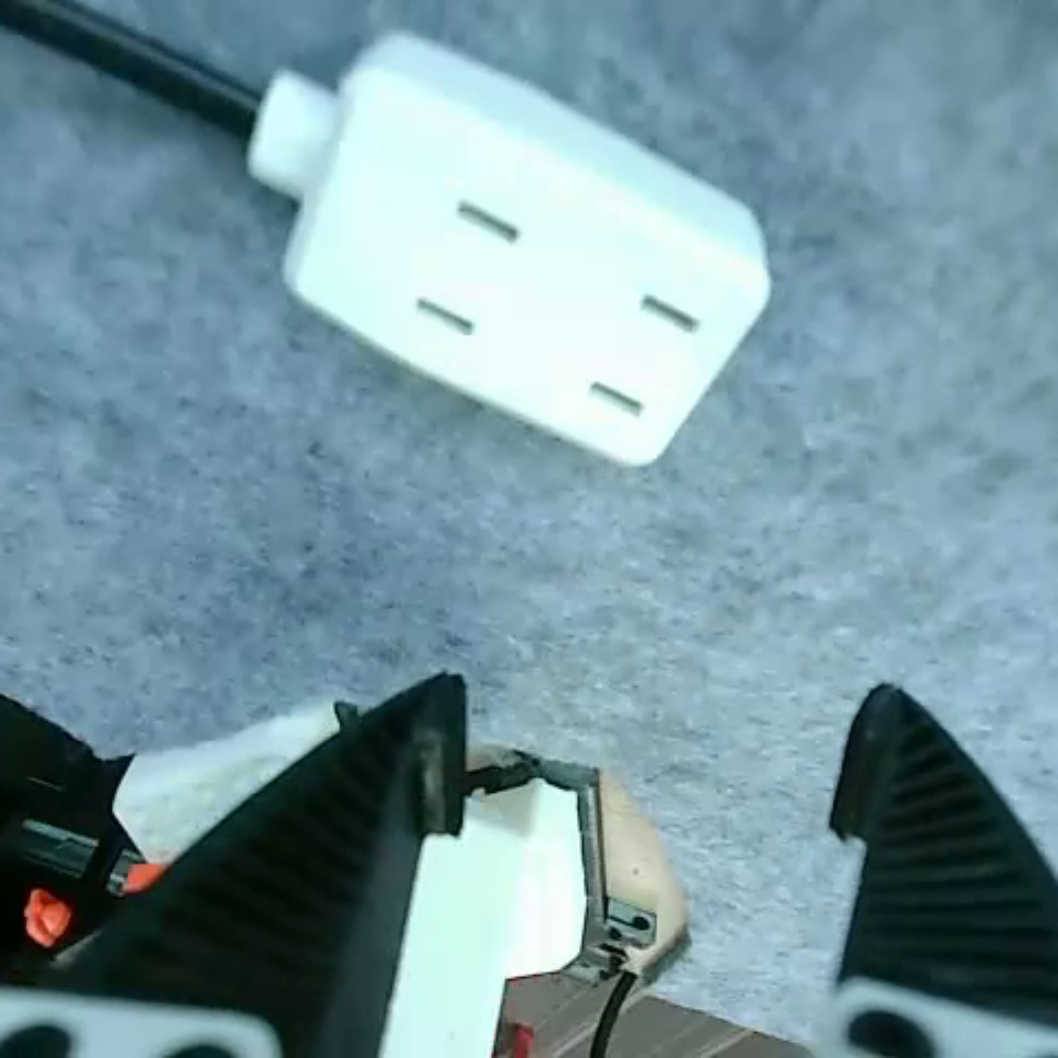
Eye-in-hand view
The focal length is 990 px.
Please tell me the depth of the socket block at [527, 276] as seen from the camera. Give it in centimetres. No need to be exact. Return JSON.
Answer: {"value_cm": 10}
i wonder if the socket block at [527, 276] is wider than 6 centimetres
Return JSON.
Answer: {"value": false}
